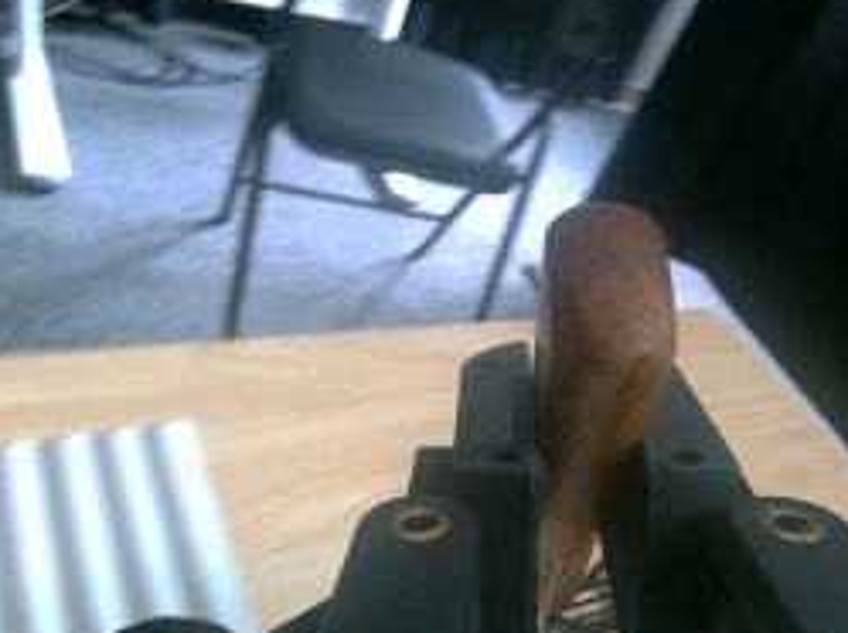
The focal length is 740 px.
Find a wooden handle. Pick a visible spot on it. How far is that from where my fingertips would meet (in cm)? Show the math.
Where the fingertips would meet: pixel (557, 434), depth ≈ 11.4 cm
Wooden handle: pixel (607, 294), depth ≈ 7.7 cm
Ahead = object depth − fingertip depth = 7.7 − 11.4 = -3.7 cm
Right of the fingertips ≈ 0.2 cm
Down from the fingertips ≈ -1.7 cm
Straight-line distance = √(ahead² + right² + down²) = √((-3.7)² + 0.2² + (-1.7)²) = 4.1 cm
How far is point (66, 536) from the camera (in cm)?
32.5
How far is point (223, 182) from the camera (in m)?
1.553
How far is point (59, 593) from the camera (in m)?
0.307
